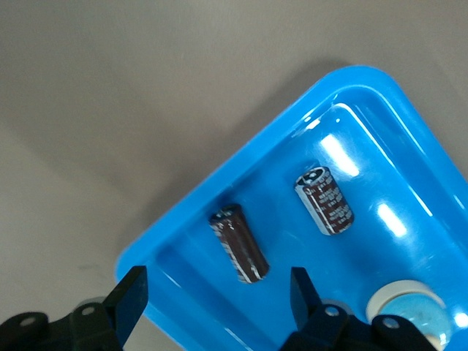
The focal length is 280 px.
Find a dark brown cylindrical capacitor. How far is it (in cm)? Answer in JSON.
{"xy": [228, 222], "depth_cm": 21.5}
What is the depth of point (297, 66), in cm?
21.1
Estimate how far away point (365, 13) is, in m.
0.199
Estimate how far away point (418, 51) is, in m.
0.205
